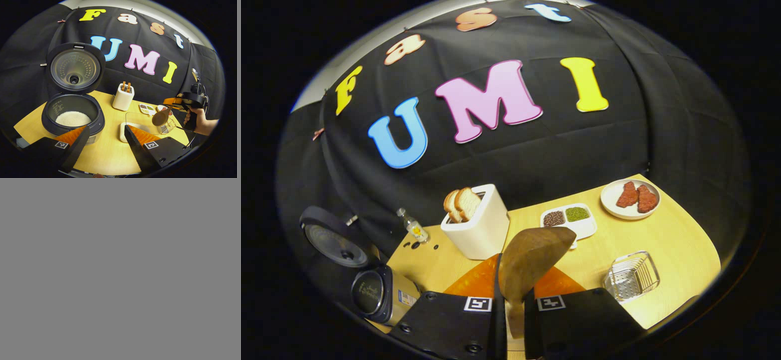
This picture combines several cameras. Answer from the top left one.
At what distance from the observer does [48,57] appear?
17.3cm

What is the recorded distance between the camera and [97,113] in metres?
0.269

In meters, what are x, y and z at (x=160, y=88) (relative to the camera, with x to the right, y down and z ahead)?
(0.519, -0.018, 0.884)

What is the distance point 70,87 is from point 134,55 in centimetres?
69.6

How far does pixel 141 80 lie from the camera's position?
838 mm

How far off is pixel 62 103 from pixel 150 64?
0.868m

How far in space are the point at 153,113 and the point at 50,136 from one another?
762 millimetres

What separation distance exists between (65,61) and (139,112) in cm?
63.9

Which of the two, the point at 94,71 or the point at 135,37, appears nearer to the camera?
the point at 94,71

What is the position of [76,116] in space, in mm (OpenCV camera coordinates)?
(-197, 154, 318)

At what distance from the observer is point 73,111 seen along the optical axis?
34.7 centimetres

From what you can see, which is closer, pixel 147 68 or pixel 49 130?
pixel 49 130

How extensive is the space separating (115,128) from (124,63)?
0.662m

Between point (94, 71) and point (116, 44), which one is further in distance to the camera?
point (116, 44)

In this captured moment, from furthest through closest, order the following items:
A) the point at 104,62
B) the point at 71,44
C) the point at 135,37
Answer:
the point at 135,37 → the point at 104,62 → the point at 71,44

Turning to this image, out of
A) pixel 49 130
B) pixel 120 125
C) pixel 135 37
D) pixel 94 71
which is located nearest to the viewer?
pixel 49 130

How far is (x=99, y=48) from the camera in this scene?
690 mm

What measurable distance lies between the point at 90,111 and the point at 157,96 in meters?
0.857

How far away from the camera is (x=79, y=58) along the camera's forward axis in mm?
249

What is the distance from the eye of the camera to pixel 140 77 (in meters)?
0.828

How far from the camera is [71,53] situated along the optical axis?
0.712ft

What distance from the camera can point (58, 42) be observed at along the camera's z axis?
56.6 cm

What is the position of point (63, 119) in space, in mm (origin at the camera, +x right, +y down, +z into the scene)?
(-240, 159, 264)
